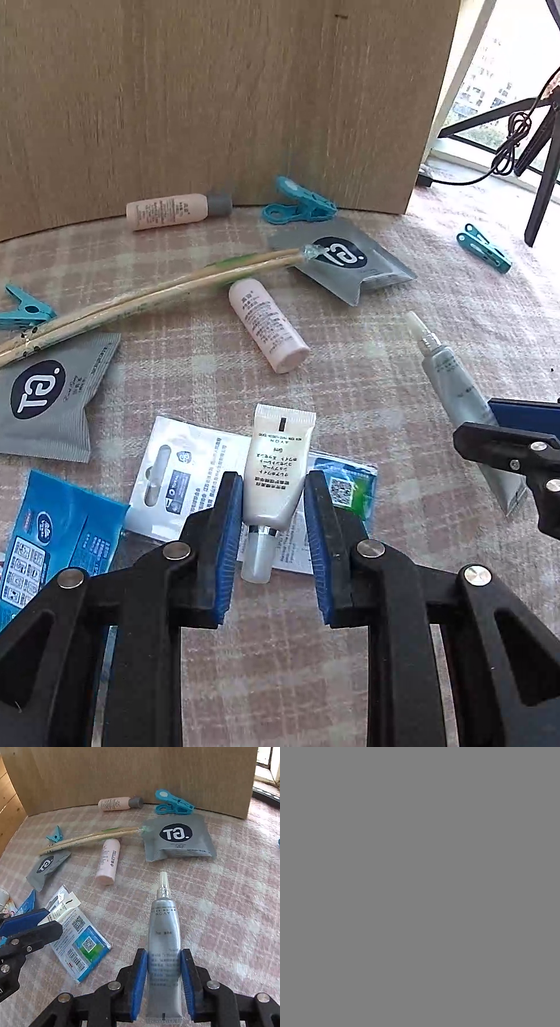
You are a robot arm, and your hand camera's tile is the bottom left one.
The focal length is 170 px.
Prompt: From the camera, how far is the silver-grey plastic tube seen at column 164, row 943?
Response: About 11.9 cm.

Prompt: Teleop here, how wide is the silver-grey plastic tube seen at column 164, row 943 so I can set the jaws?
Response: Maybe 2.4 cm.

